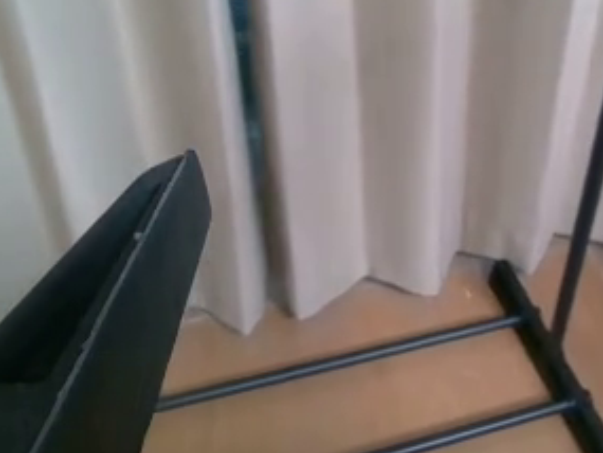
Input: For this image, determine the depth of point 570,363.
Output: 1.012 m.
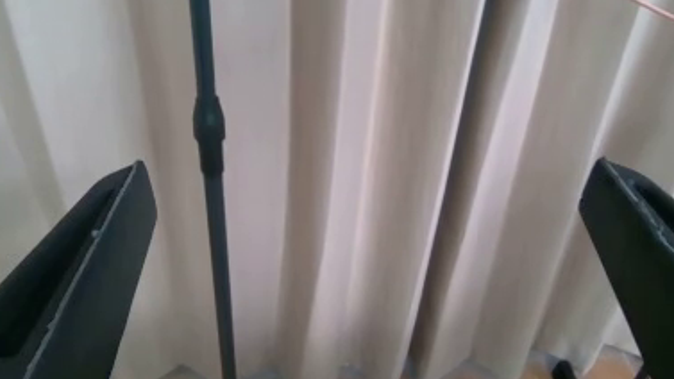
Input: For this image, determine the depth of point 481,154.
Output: 0.901 m.
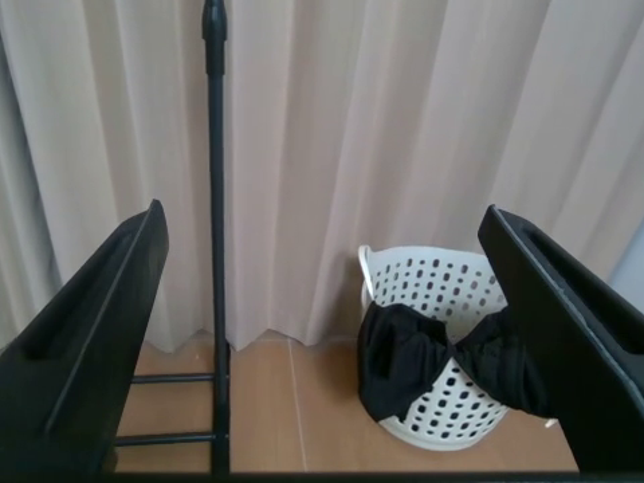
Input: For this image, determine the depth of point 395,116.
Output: 0.904 m.
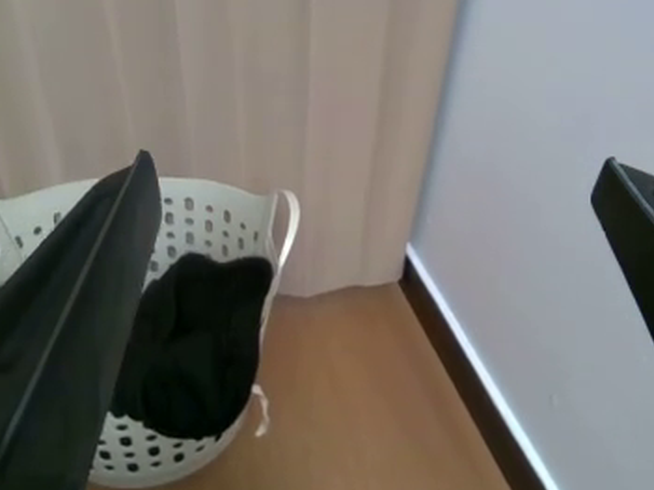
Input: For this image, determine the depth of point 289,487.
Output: 0.920 m.
